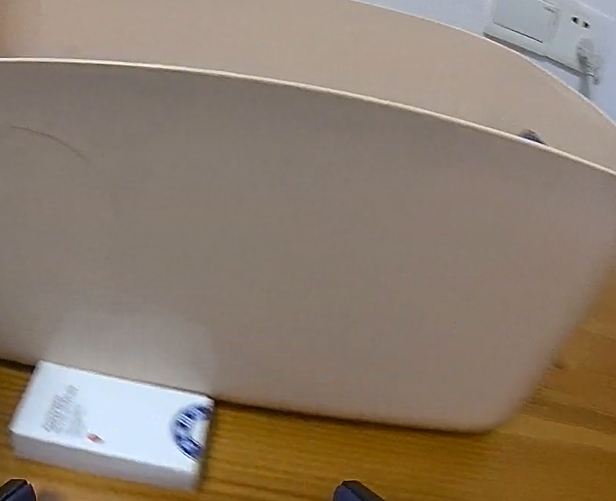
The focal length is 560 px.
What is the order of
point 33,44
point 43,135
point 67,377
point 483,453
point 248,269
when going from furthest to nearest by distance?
point 33,44 → point 483,453 → point 67,377 → point 248,269 → point 43,135

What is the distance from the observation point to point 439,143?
12.2 centimetres

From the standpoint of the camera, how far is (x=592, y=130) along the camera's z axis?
0.206 m

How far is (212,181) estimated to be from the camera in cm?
12.8

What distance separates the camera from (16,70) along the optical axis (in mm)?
109

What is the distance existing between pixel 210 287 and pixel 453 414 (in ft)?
0.321

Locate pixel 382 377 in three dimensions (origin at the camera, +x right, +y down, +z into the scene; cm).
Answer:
(2.4, 3.9, 17.2)

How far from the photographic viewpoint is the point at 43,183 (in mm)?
127

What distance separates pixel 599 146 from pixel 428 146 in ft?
0.389

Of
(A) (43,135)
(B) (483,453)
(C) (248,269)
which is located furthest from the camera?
(B) (483,453)

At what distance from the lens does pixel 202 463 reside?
0.551ft

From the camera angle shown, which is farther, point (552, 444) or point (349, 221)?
point (552, 444)

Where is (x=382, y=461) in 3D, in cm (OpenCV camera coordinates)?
(2.8, 7.2, 18.5)

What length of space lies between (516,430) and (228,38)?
245 millimetres

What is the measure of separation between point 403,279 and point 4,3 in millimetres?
268

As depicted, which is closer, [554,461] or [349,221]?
[349,221]

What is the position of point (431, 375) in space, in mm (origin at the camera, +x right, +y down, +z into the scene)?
(40, 38, 172)

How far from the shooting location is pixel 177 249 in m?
0.140

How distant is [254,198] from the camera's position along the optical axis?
0.431 ft

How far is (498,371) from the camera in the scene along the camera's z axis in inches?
6.77

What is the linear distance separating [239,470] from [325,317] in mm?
60

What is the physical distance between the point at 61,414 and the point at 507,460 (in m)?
0.165

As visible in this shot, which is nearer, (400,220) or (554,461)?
(400,220)
